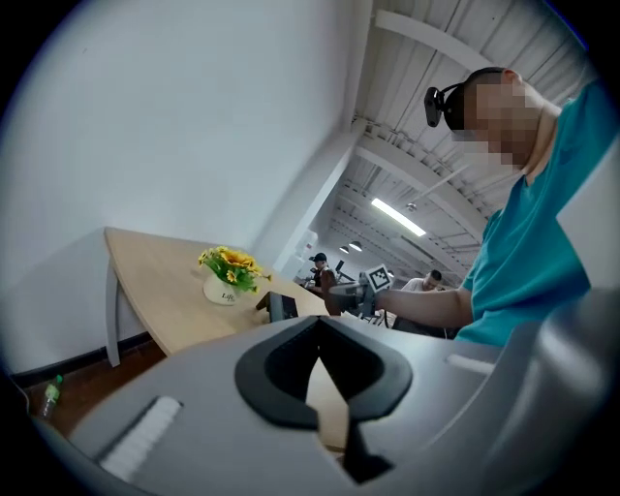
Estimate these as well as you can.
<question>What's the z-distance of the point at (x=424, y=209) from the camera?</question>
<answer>It's 256cm away.</answer>
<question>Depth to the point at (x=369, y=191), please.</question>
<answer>It's 325cm away.</answer>
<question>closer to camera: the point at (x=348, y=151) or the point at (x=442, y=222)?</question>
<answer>The point at (x=348, y=151).</answer>
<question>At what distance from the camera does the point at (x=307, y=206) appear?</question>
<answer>The camera is 153cm from the point at (x=307, y=206).</answer>
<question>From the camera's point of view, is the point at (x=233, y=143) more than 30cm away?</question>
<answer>yes</answer>
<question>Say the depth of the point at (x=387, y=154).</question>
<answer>It's roughly 171cm from the lens.</answer>
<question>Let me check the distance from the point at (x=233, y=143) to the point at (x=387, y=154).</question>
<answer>Roughly 202cm in a straight line.</answer>
